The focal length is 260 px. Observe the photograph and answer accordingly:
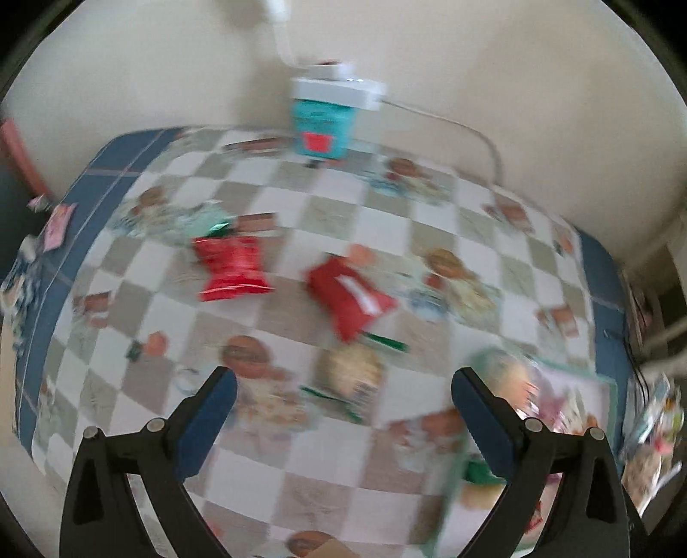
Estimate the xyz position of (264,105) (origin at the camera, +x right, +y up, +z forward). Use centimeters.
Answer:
(-13.1, 31.9, 34.7)

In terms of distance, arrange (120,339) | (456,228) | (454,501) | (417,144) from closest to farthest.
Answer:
1. (454,501)
2. (120,339)
3. (456,228)
4. (417,144)

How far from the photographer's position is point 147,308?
239 millimetres

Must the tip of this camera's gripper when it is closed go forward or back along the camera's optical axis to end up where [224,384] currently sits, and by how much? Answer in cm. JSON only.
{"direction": "back", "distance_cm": 3.7}

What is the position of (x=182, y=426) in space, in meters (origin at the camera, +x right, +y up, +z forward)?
(-0.050, -0.041, 0.064)

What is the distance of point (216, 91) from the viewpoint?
1.054 ft

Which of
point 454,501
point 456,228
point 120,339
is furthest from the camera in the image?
point 456,228

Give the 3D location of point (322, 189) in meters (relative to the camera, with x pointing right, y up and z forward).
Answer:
(-0.026, 0.138, 0.328)

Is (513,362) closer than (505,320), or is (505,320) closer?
(513,362)

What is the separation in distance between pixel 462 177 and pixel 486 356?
293mm

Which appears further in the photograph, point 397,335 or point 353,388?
point 397,335

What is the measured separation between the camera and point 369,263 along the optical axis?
285mm

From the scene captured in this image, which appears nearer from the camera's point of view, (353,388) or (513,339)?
(353,388)

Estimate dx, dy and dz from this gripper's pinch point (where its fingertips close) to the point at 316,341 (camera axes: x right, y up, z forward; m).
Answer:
(-0.024, -0.010, 0.115)

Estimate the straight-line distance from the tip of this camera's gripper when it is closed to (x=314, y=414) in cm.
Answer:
11.6

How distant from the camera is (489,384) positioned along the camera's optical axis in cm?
20.9

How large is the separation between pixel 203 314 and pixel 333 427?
0.170 metres

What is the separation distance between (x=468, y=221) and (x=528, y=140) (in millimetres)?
188

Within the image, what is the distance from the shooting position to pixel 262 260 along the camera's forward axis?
276mm

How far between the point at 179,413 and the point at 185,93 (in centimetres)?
54.5

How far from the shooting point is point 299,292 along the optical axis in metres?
0.265

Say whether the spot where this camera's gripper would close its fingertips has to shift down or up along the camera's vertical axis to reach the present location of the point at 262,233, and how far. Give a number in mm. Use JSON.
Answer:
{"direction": "up", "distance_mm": 106}

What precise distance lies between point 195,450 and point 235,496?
181 mm

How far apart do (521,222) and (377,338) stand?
32.1 cm

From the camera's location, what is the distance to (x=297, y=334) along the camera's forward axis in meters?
0.247

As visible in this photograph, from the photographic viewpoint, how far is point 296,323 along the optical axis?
0.824ft

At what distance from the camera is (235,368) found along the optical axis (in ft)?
0.746
